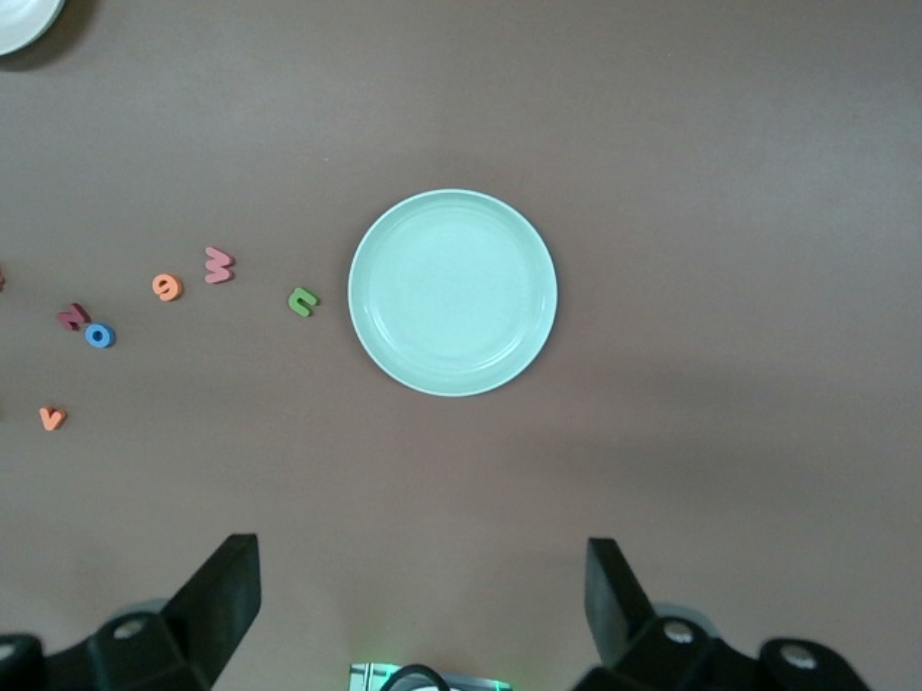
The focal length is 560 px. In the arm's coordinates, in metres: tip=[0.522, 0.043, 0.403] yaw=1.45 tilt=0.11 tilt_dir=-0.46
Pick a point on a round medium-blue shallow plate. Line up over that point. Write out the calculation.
Round medium-blue shallow plate: at (453, 281)
Where the gripper would land: (463, 320)
Gap right in the image: about -0.010 m
Gap up in the image: about 0.040 m
Image right, in the arm's axes = (cos(yaw), sin(yaw)) = (cos(1.45), sin(1.45)) = (0.121, 0.993)
Image up, in the arm's axes = (-sin(yaw), cos(yaw)) = (-0.993, 0.121)
Move = gap right * image right + gap up * image up = -0.010 * (0.121, 0.993) + 0.040 * (-0.993, 0.121) = (-0.041, -0.005) m
New position = tip + move = (0.522, 0.043) + (-0.041, -0.005) = (0.481, 0.038) m
Distance to move = sqrt((-0.041)^2 + (-0.005)^2) = 0.041 m
Already lined up (within 0.02 m)? 0.041 >= 0.02, so no
